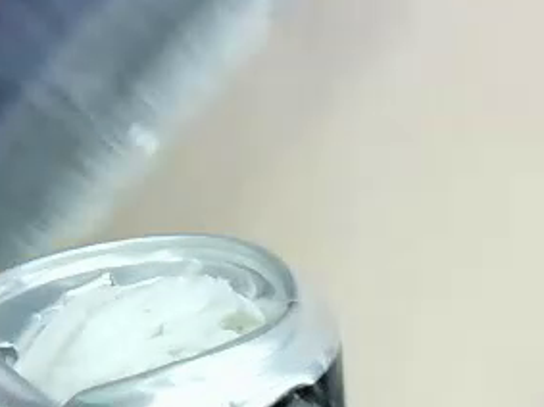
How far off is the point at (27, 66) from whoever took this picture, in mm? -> Roughly 259mm from the viewpoint.
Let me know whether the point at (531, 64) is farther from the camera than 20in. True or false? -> False.
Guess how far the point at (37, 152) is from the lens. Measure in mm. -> Roughly 267mm from the viewpoint.
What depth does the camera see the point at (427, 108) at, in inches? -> It's 12.6in away.
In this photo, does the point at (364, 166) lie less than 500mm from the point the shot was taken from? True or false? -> True.
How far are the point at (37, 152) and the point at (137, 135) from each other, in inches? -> They're about 3.3in apart.
